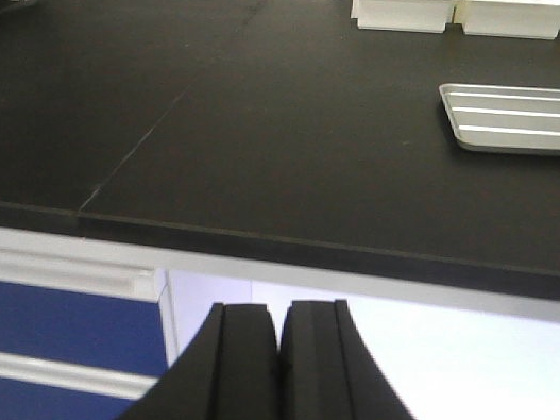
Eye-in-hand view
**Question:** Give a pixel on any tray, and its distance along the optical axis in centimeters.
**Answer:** (546, 121), 52.4 cm

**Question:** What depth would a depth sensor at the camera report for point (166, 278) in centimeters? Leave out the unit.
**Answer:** 47.4

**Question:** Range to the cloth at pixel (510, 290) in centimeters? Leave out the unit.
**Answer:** Not in frame.

